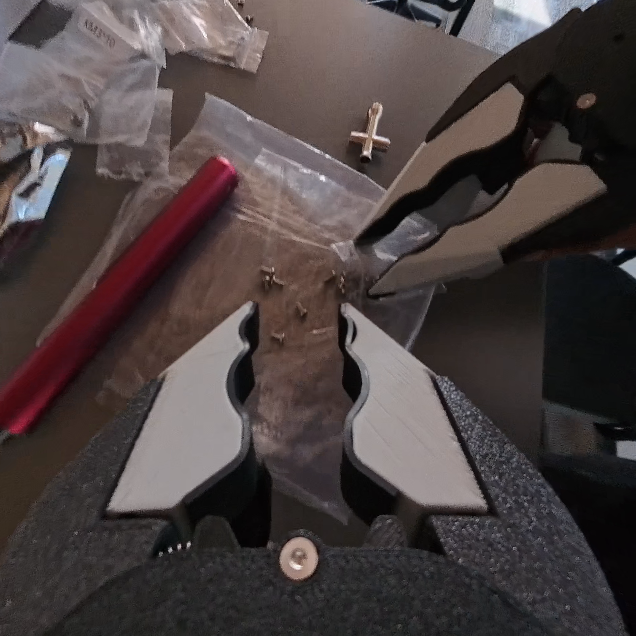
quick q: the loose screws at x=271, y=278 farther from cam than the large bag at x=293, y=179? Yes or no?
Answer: No.
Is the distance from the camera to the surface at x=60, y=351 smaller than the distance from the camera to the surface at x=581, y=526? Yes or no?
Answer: Yes.
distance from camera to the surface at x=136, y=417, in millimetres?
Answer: 77
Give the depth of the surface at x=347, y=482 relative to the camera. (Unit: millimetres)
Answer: 76
